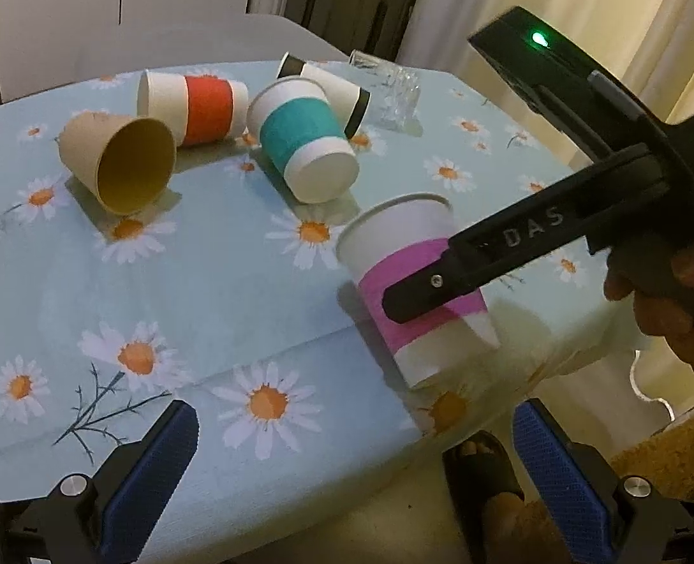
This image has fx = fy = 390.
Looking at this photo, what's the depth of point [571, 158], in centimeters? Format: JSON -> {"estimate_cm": 90.4}
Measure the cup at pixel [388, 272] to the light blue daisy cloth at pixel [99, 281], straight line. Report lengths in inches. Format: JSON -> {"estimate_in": 6.9}
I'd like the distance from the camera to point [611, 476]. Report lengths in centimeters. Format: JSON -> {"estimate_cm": 6.6}
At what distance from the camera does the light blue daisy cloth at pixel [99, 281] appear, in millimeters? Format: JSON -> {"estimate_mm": 210}
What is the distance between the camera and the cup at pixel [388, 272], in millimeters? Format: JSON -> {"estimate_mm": 200}
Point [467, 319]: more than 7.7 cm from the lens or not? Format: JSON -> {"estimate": true}
